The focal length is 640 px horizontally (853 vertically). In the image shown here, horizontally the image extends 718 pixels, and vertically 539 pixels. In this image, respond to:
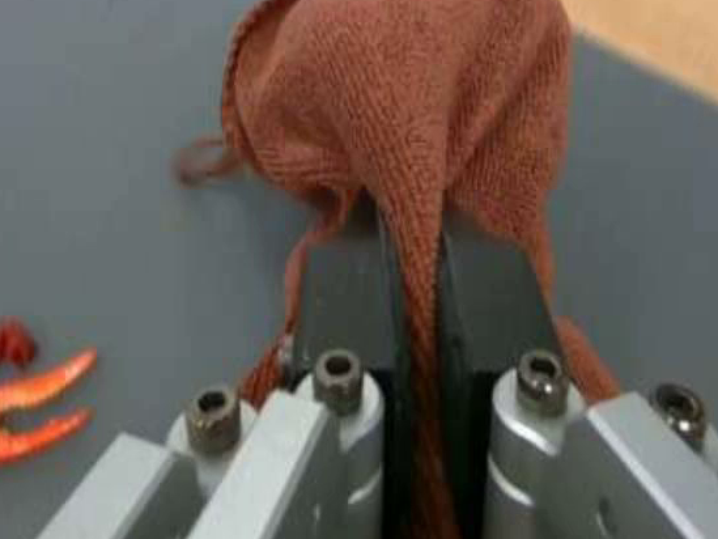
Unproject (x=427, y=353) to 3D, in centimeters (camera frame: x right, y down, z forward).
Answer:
(1.2, 1.1, 11.0)

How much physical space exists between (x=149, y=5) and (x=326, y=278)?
0.237 meters

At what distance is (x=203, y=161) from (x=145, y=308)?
0.055 meters

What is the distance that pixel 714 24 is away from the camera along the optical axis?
0.987ft

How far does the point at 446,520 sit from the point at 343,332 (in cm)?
2.9

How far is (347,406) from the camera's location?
8.8 centimetres

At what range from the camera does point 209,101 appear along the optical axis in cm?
26.4

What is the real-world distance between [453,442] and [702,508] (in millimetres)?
41

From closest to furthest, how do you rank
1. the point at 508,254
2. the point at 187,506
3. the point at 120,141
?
the point at 187,506, the point at 508,254, the point at 120,141

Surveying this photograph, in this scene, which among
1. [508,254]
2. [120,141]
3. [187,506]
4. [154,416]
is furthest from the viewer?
[120,141]

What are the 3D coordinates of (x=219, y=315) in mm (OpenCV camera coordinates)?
(-45, 11, 207)

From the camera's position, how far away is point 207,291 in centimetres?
21.2

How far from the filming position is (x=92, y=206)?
9.13 inches

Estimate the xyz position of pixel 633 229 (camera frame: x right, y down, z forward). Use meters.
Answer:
(0.098, -0.011, 0.229)

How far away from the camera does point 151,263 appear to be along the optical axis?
21.8cm

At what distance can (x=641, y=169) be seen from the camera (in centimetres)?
24.5

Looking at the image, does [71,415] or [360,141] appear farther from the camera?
[71,415]

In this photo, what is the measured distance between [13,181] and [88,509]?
20.0cm

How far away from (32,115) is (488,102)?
20.3 centimetres

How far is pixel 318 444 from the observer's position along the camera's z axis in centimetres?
7.7

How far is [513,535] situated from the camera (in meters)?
0.091

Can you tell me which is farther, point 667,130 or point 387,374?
point 667,130
